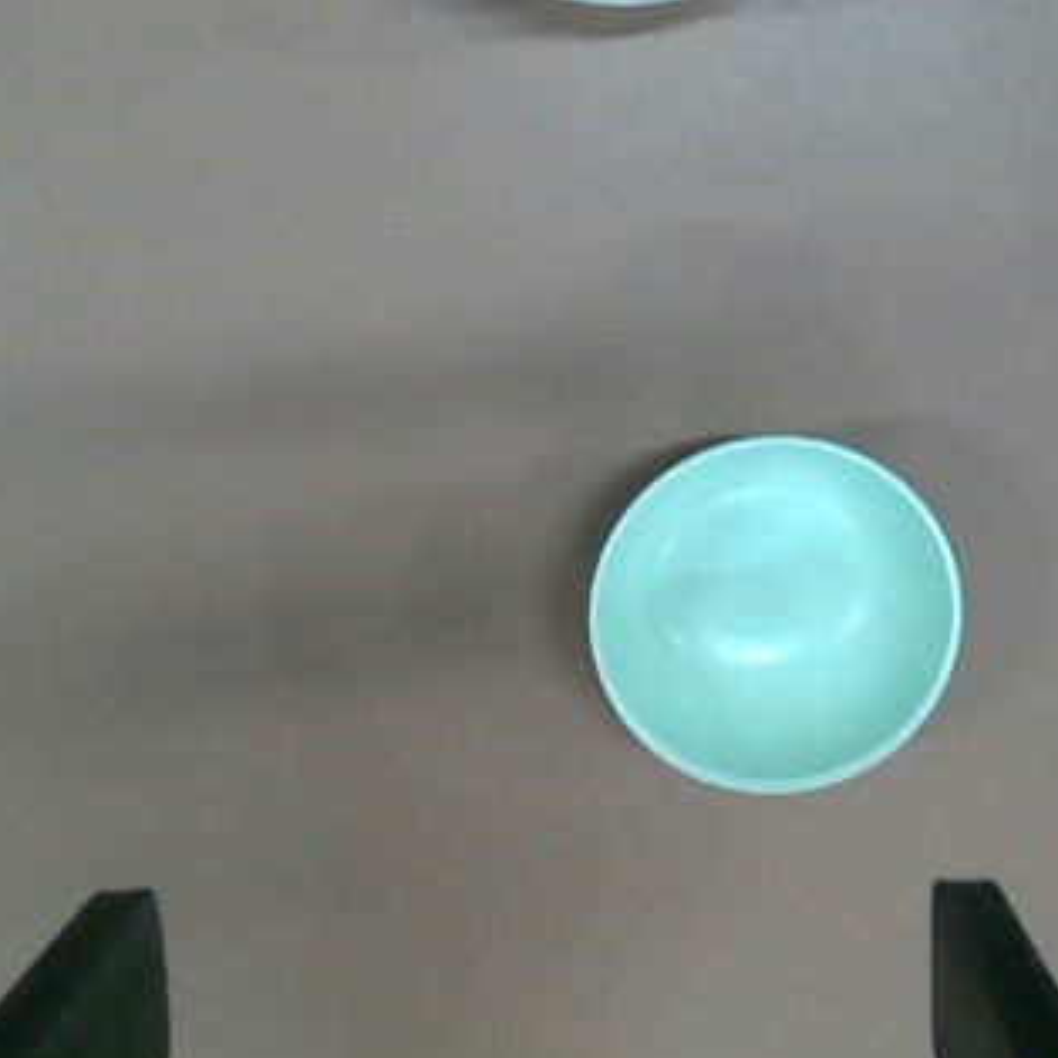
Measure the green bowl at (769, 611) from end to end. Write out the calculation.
Physical span ≈ 13.8 cm
Edges: (591, 614), (961, 614)
Apparent span = 961 - 591 = 370 px
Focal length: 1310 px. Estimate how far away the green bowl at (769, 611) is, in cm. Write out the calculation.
Depth = focal length * physical span / apparent span = 1310 * 13.8 / 370 = 48.9 cm
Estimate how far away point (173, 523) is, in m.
0.513
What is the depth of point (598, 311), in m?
0.498
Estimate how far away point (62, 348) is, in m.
0.498
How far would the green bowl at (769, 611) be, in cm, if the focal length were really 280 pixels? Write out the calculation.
Depth = focal length * physical span / apparent span = 280 * 13.8 / 370 = 10.4 cm
